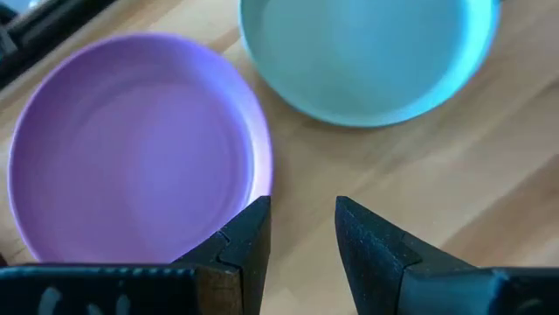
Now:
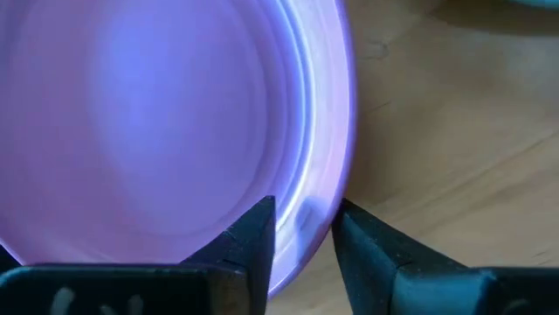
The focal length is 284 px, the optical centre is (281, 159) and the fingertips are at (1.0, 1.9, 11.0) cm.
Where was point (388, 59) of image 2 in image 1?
[286, 145]
